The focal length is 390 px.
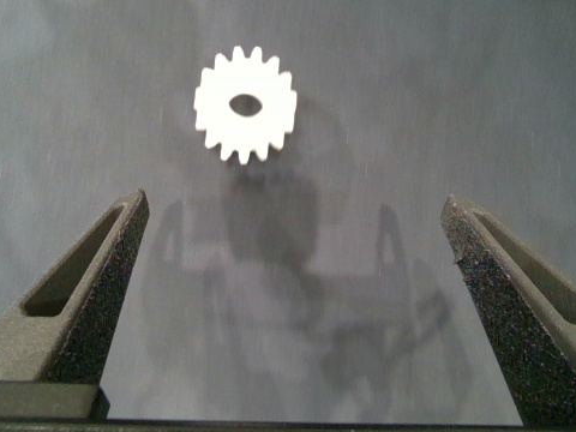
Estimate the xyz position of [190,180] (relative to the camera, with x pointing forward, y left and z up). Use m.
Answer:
(0.183, 0.047, 0.017)

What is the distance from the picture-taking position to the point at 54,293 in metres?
0.082

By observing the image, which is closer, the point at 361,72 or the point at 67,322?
the point at 67,322

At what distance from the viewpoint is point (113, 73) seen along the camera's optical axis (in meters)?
0.174

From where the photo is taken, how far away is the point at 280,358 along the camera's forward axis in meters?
0.196

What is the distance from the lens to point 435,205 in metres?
0.200

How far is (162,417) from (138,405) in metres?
0.013

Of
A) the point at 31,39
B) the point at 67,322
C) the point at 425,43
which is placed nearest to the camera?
the point at 67,322

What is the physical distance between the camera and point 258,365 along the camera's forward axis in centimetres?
19.5

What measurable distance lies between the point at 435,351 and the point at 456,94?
13.0 centimetres

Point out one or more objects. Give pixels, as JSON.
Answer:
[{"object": "gear", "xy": [244, 107]}]

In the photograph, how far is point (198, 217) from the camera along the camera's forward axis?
0.606 ft

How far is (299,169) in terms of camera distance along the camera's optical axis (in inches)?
7.45

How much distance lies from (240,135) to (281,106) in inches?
0.83

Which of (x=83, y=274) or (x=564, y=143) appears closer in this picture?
(x=83, y=274)

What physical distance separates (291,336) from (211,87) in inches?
4.88

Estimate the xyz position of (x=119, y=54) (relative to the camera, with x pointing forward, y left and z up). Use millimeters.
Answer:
(173, 78, 74)

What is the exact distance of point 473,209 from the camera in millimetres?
116
